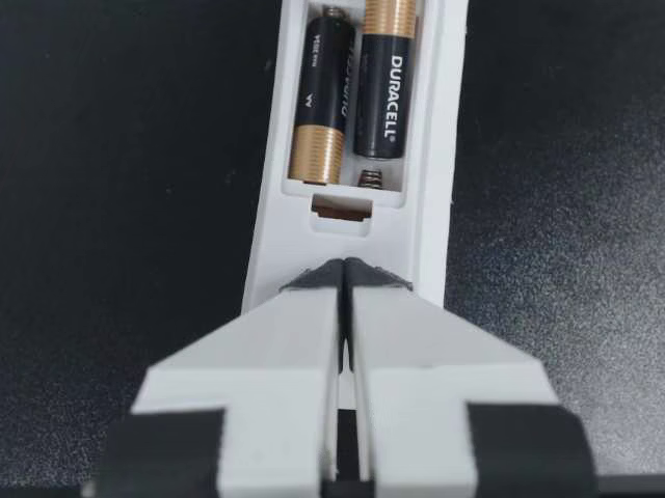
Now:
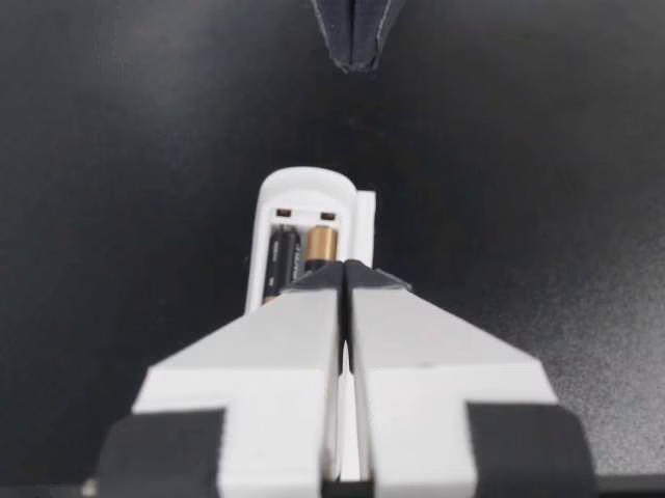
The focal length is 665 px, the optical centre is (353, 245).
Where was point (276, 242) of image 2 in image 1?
[317, 35]
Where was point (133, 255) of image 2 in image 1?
[94, 49]
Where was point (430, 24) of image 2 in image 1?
out of view
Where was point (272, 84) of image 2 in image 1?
out of view
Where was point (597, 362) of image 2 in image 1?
out of view
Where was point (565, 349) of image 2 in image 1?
out of view
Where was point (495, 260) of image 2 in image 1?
[648, 86]
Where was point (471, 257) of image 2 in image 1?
[612, 79]
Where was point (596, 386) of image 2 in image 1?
out of view
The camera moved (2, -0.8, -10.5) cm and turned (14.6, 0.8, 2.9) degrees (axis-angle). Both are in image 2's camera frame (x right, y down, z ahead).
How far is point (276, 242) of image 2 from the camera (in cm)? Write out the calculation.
Match in image 1: (317, 35)
Lens distortion: small
With the camera's turn undone = (317, 35) rotated by (-14.6, -0.8, -2.9) degrees = (304, 213)
Shift in y = 213 − 242 = -29 px
Pixels from centre = 213 − 245 = -32 px
Depth = (focal length × move down − pixels from centre × move ahead) ÷ shift = (665 × (-0.8) − (-32) × (-10.5)) ÷ (-29) = (-532 − 336) ÷ (-29) = -868 ÷ (-29) = 29.9 cm
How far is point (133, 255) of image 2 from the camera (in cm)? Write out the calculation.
Match in image 1: (94, 49)
Lens distortion: small
With the camera's turn undone = (94, 49) rotated by (-14.6, -0.8, -2.9) degrees = (88, 236)
Shift in x = 88 − 133 = -45 px
Pixels from centre = 88 − 353 = -265 px
Depth = (focal length × move right − pixels from centre × move ahead) ÷ shift = (665 × 2 − (-265) × (-10.5)) ÷ (-45) = (1330 − 2782.5) ÷ (-45) = -1452.5 ÷ (-45) = 32.3 cm
